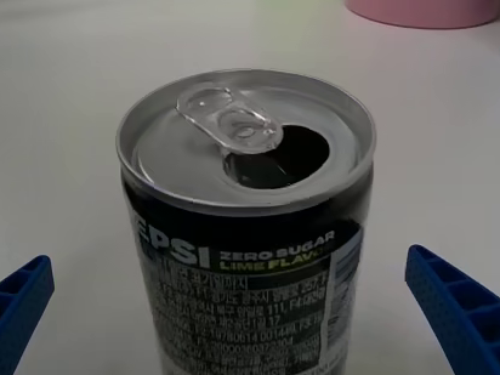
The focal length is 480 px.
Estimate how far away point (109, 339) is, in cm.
17.2
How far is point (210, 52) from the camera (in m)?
0.397
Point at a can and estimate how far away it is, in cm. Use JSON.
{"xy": [249, 221], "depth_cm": 7.8}
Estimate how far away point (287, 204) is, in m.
0.079
